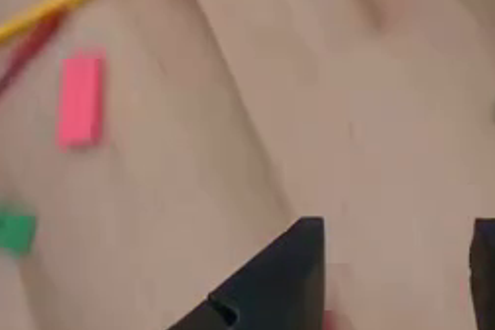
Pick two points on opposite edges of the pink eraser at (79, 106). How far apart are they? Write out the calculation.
Physical size ≈ 4.8 cm
Endpoints: (78, 146), (82, 56)
Apparent size = sqrt((82 - 78)^2 + (146 - 56)^2) = 90 px
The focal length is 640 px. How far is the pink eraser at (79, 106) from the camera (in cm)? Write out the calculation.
Depth = focal length * physical size / apparent size = 640 * 4.8 / 90 = 34.1 cm
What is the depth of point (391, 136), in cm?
29.0
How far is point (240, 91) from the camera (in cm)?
31.1
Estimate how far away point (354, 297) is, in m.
0.28
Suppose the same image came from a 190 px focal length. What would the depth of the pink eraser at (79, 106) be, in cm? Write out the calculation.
Depth = focal length * physical size / apparent size = 190 * 4.8 / 90 = 10.1 cm
